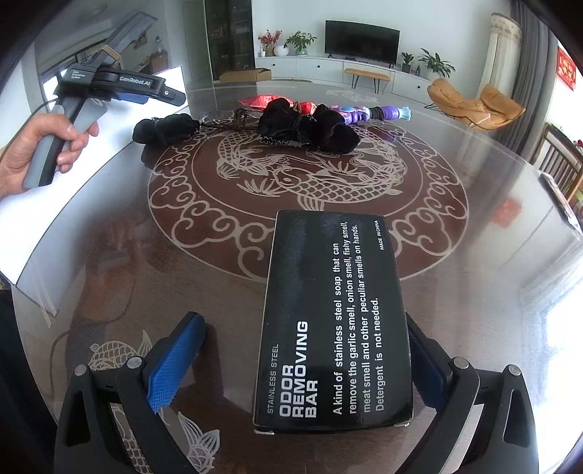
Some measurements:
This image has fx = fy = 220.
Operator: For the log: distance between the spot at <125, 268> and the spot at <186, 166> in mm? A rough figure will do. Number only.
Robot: 122
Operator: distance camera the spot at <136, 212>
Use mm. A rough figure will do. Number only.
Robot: 161
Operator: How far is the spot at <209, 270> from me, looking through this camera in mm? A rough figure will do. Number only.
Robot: 126
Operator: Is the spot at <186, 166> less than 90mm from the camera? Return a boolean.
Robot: false
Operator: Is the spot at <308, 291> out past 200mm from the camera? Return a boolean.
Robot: false
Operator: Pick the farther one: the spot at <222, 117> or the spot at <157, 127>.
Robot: spot at <222, 117>
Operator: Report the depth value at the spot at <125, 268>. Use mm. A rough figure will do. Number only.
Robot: 127
